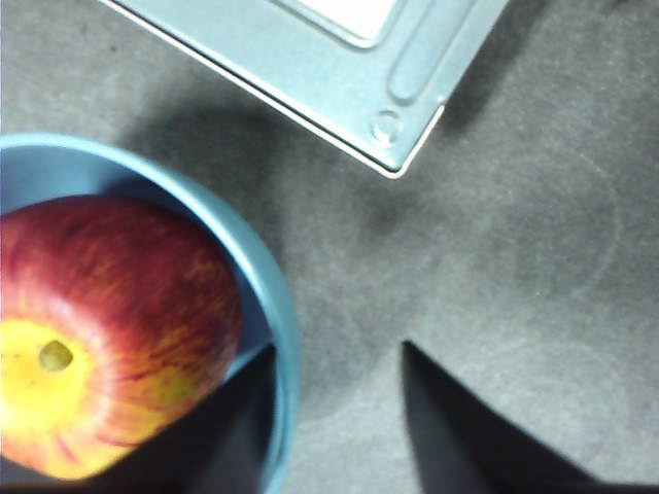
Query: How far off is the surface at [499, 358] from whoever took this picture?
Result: 15.4 centimetres
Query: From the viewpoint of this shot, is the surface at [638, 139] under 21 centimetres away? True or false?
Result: true
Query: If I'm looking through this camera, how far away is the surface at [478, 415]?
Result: 8.4 centimetres
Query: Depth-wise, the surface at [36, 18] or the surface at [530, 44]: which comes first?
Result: the surface at [530, 44]
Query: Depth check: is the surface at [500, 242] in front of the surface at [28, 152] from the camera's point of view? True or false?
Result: false
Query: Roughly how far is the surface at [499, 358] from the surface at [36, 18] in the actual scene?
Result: 19.7 centimetres
